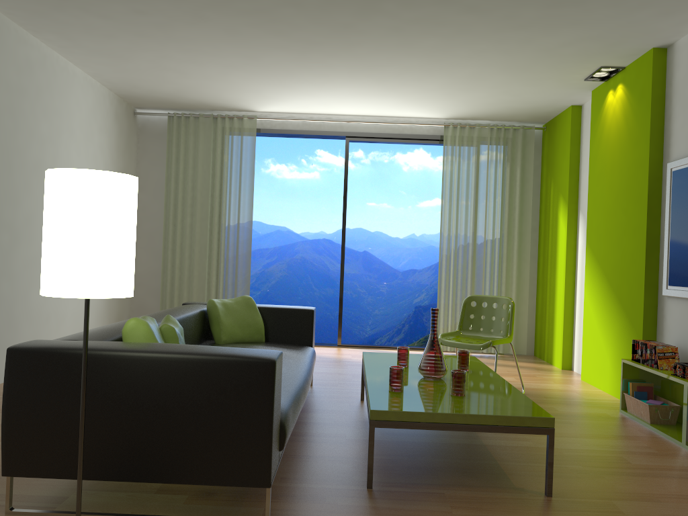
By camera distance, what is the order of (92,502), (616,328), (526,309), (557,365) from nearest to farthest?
(92,502) → (616,328) → (557,365) → (526,309)

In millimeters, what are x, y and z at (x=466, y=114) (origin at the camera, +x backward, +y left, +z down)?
(-6461, -1330, -1555)

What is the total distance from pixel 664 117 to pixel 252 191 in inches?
163

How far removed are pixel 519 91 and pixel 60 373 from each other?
471 cm

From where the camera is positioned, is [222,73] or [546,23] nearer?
[546,23]

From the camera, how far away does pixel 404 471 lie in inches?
112

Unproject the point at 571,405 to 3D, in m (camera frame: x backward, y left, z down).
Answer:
(-4.38, -1.67, 1.08)

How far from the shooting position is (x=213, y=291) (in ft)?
22.1

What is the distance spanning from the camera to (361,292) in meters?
13.0

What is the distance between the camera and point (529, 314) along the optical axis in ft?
22.4

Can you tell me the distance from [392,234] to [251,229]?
666cm

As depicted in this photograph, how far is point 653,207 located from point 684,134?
55cm

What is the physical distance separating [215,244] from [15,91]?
108 inches

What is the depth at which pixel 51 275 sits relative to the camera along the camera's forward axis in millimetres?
1831

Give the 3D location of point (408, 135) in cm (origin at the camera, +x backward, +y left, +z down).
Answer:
(-683, -74, -141)

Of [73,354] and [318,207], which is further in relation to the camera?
[318,207]

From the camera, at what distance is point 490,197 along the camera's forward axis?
264 inches

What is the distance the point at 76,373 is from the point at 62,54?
3779 millimetres

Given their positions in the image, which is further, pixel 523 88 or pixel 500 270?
pixel 500 270

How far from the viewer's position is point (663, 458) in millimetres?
3206

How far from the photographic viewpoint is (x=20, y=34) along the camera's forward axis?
4.42m

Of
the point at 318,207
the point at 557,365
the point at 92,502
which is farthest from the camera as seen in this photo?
the point at 318,207

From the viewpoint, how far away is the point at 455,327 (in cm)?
673
